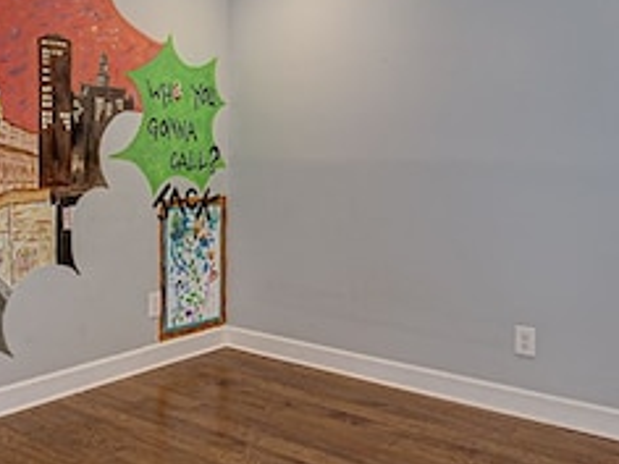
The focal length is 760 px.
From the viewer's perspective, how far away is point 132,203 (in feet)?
13.1

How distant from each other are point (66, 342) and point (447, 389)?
190 centimetres

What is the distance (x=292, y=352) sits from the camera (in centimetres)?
454

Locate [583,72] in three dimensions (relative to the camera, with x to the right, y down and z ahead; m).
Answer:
(1.17, -0.73, 3.61)

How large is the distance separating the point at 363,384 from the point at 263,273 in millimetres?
858

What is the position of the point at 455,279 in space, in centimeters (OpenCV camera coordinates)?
(67, 21, 402)

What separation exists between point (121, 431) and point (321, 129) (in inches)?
77.3

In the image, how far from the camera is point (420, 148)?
4.04 m

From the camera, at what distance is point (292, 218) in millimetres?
4488

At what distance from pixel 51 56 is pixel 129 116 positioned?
2.01 feet

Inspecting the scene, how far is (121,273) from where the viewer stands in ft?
13.0

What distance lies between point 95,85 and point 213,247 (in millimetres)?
1313

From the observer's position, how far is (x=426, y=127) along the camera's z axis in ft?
13.2

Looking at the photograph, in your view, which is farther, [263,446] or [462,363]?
[462,363]

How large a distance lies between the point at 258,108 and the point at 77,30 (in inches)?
50.9

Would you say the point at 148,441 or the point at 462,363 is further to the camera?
the point at 462,363

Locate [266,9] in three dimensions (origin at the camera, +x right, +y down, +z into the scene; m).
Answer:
(-0.27, -1.33, 4.43)

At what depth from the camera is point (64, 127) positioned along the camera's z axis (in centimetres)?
356

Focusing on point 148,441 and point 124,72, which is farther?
point 124,72

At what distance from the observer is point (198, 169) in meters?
4.44

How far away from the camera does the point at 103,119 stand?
3786 millimetres
